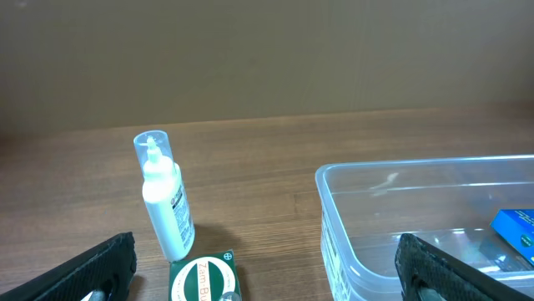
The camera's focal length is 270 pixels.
Question: In normalised coordinates running from -1 at the left edge to +1 at the right edge, is the container near x=435, y=199's horizontal coordinate negative or positive?
Answer: Positive

Question: In the picture, is moving to the container near x=435, y=199 from the centre a move away from or towards the right edge?
Answer: Towards

